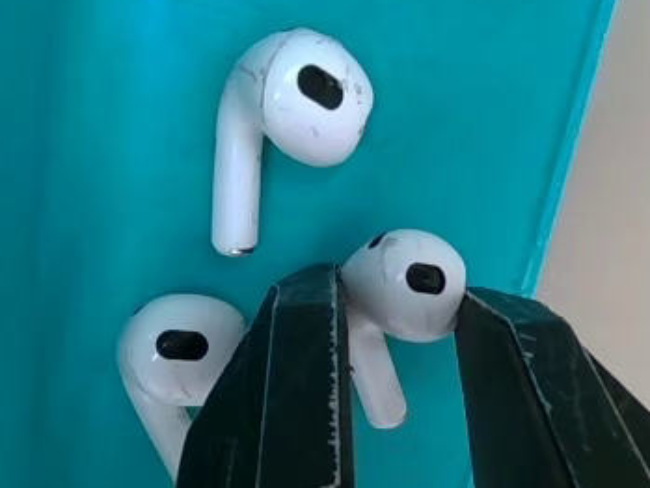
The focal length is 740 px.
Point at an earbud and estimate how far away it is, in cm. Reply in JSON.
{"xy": [297, 90], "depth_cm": 8.8}
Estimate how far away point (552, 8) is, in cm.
9.8
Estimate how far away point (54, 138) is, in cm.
9.3
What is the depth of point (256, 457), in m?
0.062
